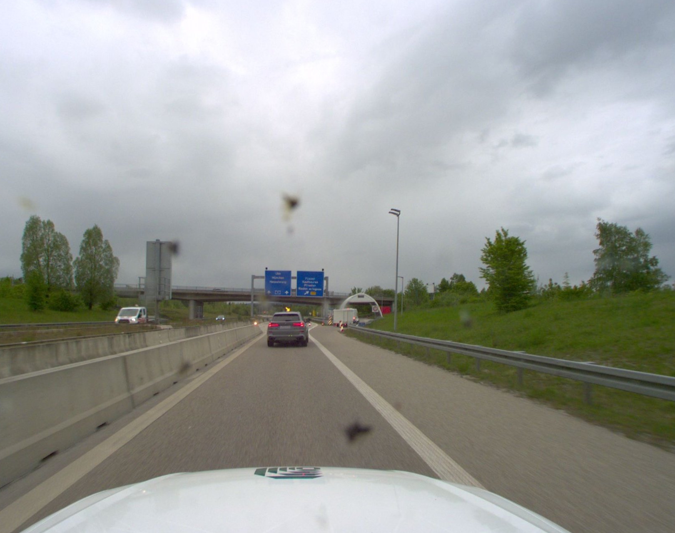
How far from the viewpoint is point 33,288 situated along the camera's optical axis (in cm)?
4524

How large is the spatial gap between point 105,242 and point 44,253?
443 inches

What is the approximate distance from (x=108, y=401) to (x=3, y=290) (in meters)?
75.6

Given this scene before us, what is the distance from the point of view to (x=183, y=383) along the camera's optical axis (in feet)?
28.5

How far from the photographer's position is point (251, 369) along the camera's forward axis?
11038 mm

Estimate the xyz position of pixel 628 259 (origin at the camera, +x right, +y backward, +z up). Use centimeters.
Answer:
(3184, -5062, 33)

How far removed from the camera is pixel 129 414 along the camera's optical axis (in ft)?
18.7

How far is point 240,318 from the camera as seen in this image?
185ft

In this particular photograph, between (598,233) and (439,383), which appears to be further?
(598,233)

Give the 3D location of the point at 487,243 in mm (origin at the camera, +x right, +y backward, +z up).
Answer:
(10776, -32269, 1506)

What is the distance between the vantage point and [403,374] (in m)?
10.4

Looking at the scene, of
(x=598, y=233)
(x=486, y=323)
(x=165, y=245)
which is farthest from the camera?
(x=598, y=233)

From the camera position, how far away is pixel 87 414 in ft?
15.3

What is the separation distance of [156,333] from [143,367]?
13.0 m

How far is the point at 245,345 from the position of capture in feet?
66.5

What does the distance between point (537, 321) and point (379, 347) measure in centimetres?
765

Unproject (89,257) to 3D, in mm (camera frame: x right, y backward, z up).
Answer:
(-40936, -61756, 1566)

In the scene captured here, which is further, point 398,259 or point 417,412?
point 398,259

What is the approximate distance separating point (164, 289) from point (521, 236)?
25.4 metres

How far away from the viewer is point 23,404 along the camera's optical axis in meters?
3.57

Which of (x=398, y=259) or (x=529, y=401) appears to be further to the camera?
(x=398, y=259)

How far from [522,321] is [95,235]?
66.8 meters

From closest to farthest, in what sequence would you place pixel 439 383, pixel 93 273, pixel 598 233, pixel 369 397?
pixel 369 397, pixel 439 383, pixel 598 233, pixel 93 273
